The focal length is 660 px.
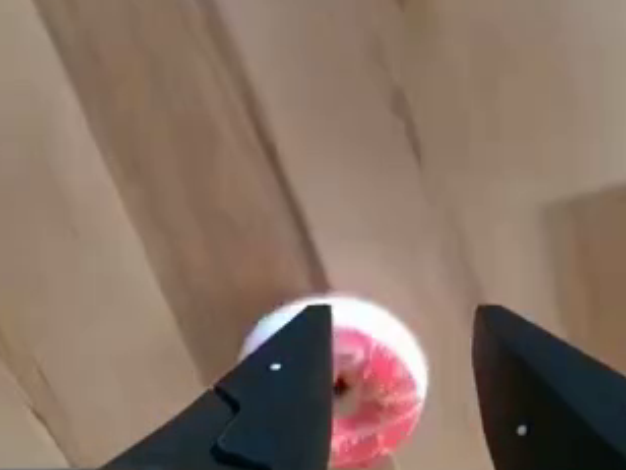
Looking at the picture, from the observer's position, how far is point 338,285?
181 millimetres

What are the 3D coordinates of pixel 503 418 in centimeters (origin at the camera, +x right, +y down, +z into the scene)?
(2.6, 2.5, 9.0)

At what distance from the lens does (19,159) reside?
0.18 metres

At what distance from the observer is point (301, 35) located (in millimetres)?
155

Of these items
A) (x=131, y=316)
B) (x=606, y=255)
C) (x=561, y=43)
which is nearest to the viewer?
(x=561, y=43)

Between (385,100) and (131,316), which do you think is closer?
(385,100)

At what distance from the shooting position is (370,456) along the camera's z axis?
0.18m

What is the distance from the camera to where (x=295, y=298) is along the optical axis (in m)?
0.18

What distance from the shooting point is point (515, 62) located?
0.15m

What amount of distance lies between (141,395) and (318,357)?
13.5 centimetres

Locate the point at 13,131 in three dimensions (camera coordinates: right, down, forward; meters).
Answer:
(-0.078, -0.027, 0.174)

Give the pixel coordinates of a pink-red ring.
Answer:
[360, 383]

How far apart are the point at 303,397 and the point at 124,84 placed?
0.12 metres

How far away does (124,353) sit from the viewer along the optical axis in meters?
0.20

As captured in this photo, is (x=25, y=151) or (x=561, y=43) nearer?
(x=561, y=43)

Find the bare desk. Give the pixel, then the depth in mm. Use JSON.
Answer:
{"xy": [96, 92], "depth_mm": 167}

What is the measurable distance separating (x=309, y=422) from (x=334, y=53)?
10.1 cm

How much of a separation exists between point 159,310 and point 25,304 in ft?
0.13

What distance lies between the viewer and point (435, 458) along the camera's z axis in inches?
7.98
